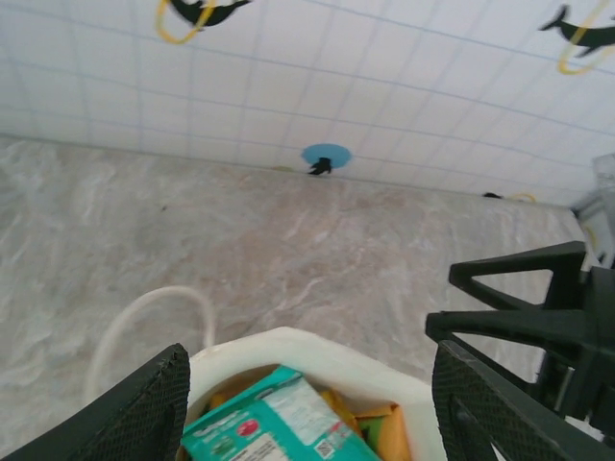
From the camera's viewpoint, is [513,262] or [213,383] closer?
[513,262]

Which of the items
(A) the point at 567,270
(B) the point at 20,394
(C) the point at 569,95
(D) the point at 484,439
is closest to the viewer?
(D) the point at 484,439

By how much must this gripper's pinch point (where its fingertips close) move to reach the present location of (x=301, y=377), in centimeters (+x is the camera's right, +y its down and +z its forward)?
(-0.6, 10.6, 26.3)

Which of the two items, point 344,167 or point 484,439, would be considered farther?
point 344,167

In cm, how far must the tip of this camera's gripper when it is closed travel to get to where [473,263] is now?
18.7

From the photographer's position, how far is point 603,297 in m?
0.18

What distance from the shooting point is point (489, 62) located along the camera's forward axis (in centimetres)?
52.9

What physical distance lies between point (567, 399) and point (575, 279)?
0.08m

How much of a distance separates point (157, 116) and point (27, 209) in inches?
8.51

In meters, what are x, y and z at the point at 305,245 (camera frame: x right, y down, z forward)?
(-0.002, 0.020, 0.587)

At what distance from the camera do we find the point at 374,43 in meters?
0.49

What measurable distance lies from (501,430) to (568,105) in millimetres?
713

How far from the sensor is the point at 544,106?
60.5cm

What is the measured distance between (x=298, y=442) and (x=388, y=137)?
0.50m

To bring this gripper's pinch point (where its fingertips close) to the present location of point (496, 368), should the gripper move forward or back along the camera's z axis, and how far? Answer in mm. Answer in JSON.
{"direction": "forward", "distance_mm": 103}

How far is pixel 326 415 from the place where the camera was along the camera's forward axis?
32.7 centimetres

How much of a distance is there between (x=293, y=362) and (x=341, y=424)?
68 millimetres

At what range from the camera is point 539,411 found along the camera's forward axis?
0.200 feet

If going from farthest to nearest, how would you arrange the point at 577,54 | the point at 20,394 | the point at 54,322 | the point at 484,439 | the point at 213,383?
1. the point at 577,54
2. the point at 54,322
3. the point at 20,394
4. the point at 213,383
5. the point at 484,439

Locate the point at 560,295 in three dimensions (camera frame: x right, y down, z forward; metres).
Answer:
(0.156, 0.039, 0.229)

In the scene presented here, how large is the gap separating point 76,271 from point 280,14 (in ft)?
1.33

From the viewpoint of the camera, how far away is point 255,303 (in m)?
0.52

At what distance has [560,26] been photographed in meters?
0.49

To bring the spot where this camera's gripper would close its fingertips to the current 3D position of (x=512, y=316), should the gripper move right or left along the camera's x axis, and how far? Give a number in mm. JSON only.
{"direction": "right", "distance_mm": 101}

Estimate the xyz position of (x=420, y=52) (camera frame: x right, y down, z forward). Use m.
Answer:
(0.155, -0.244, 0.508)

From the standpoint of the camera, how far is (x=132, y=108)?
0.54 metres

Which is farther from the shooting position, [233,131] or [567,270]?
[233,131]
